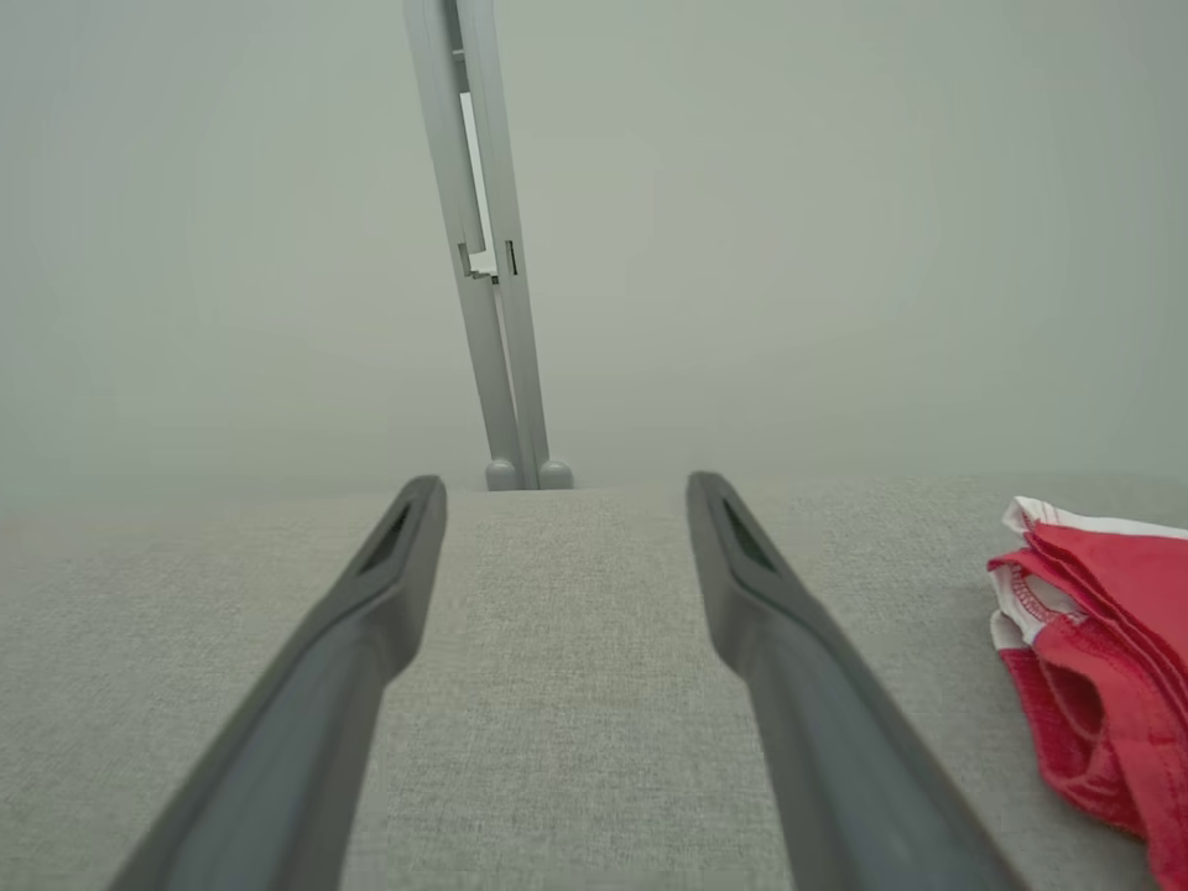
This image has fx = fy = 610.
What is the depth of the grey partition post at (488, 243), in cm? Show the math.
True size ≈ 8.1 cm
Endpoints: (449, 250), (521, 238)
Size in pixels = sqrt((521 - 449)^2 + (250 - 238)^2) = 73 px
Distance from the camera = focal length * true size / size in pixels = 610 * 8.1 / 73 = 67.7 cm
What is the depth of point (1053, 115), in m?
0.53
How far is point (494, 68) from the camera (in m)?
0.57
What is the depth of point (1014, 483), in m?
0.40
